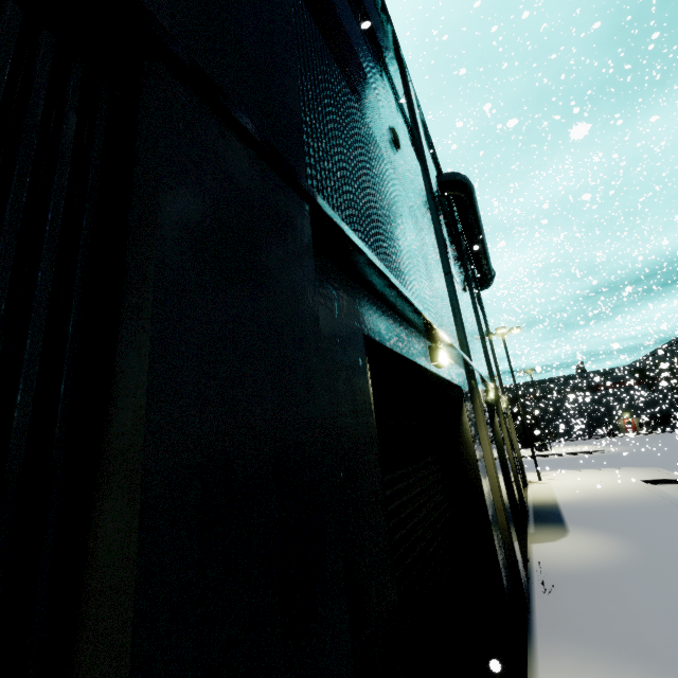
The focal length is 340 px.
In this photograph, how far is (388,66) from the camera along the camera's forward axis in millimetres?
8672

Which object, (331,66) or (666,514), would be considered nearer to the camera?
(331,66)

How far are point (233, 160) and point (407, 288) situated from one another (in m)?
3.55

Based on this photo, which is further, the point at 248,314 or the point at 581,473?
the point at 581,473

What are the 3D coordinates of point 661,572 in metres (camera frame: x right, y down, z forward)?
(7.26, 5.26, 7.63)

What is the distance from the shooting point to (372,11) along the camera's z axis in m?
8.41

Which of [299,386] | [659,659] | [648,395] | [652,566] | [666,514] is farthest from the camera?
[648,395]

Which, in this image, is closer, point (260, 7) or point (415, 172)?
point (260, 7)

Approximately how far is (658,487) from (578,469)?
919 cm

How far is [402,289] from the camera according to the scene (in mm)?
3262

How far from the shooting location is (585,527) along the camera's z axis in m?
11.4

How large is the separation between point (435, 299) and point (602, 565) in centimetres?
799

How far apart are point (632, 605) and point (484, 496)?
352 cm

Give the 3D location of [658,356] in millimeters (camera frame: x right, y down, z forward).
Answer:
(70900, 3880, 75250)

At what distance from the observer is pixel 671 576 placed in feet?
24.3

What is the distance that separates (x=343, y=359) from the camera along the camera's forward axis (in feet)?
7.79

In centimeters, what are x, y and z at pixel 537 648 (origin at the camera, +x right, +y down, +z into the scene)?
(324, 506, 553)

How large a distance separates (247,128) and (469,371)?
7.61 metres

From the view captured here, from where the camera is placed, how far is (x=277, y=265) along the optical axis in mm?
1505

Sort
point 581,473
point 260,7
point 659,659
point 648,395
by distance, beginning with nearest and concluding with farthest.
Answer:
point 260,7 < point 659,659 < point 581,473 < point 648,395

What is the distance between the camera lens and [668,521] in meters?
11.0

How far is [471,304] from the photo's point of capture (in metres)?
16.2

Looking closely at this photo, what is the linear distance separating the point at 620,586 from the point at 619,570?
3.11 ft
